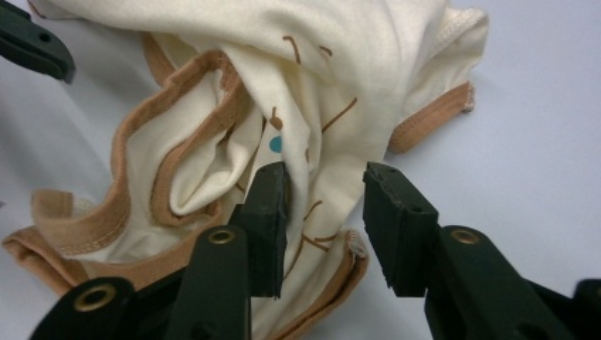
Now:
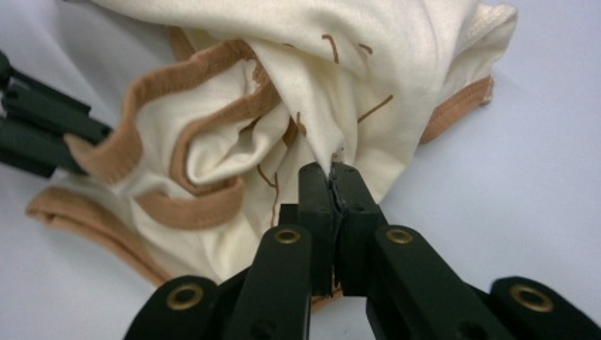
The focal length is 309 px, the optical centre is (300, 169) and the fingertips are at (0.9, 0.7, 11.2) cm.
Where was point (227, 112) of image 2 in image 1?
[202, 132]
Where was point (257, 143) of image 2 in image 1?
[233, 159]
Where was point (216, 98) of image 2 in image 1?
[190, 118]
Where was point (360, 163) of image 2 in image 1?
[331, 169]
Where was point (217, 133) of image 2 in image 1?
[195, 155]
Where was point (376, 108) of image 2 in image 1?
[343, 112]
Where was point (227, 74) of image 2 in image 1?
[197, 89]
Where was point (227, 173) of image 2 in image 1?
[208, 198]
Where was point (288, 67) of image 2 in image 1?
[256, 67]
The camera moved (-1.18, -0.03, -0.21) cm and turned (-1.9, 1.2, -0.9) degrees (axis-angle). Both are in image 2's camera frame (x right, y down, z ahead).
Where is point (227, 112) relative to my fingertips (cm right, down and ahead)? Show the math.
Match in image 1: (202, 132)
Lens distortion: small
Without the rotation = (202, 132) rotated by (1.9, -1.2, 0.9) degrees = (195, 120)
Disparity in x = 195 - 227 = -32 px
Pixels from centre = 195 - 300 = -105 px
Depth = (focal length * move right - pixels from centre * move ahead) / disparity = (309 * (-1.18) - (-105) * (-0.21)) / (-32) = (-364.62 - 22.05) / (-32) = -386.67 / (-32) = 12.1 cm
Right of the camera = (x - centre x) * depth / focal length = (227 - 300) * 12.1 / 309 = -2.9 cm
Down from the camera = (y - centre y) * depth / focal length = (112 - 169) * 12.1 / 309 = -2.2 cm
From the fingertips = (right, down, depth) - fingertips = (-2.9, -2.2, 12.1) - (0.9, 0.7, 11.2) = (-3.8, -2.9, 0.9) cm
Would closing now pinch that exact spot? no
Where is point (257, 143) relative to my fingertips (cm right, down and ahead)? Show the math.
Match in image 1: (233, 159)
Lens distortion: small
Without the rotation = (233, 159) rotated by (1.9, -1.2, 0.9) degrees = (226, 148)
Disparity in x = 226 - 257 = -31 px
Pixels from centre = 226 - 300 = -74 px
Depth = (focal length * move right - pixels from centre * move ahead) / disparity = (309 * (-1.18) - (-74) * (-0.21)) / (-31) = (-364.62 - 15.54) / (-31) = -380.16 / (-31) = 12.3 cm
Right of the camera = (x - centre x) * depth / focal length = (257 - 300) * 12.3 / 309 = -1.7 cm
Down from the camera = (y - centre y) * depth / focal length = (143 - 169) * 12.3 / 309 = -1.0 cm
From the fingertips = (right, down, depth) - fingertips = (-1.7, -1.0, 12.3) - (0.9, 0.7, 11.2) = (-2.6, -1.7, 1.1) cm
Would closing now pinch that exact spot? no
